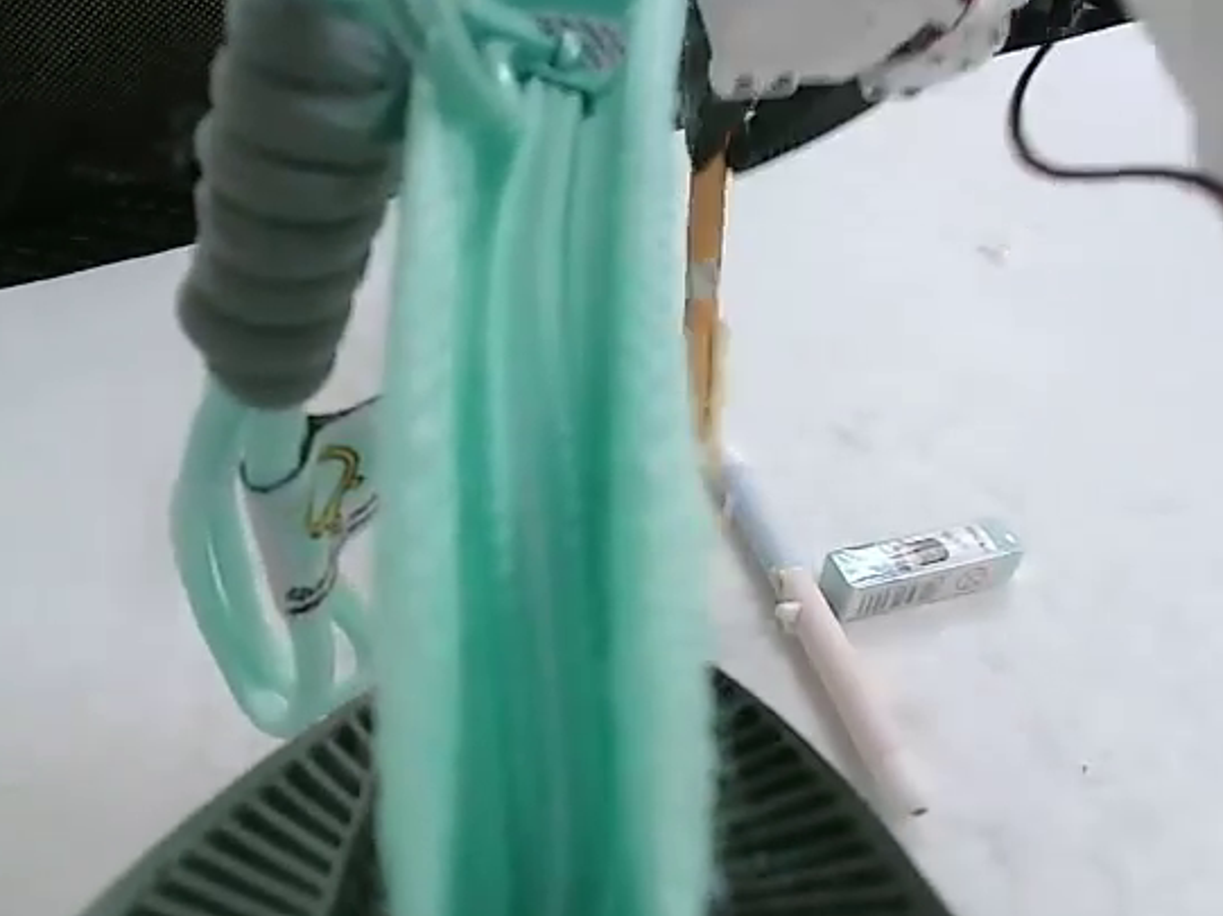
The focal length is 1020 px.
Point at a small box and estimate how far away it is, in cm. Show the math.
Pixel: (916, 566)
Edge pixels: (824, 590), (1018, 545)
Apparent span = √((1018 - 824)² + (590 - 545)²) = 199 px
Real span ≈ 6.0 cm
Depth = focal length · real span / apparent span = 1020 · 6.0 / 199 = 30.8 cm
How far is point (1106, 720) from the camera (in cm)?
28.2
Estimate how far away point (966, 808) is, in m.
0.264
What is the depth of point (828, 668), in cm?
28.9
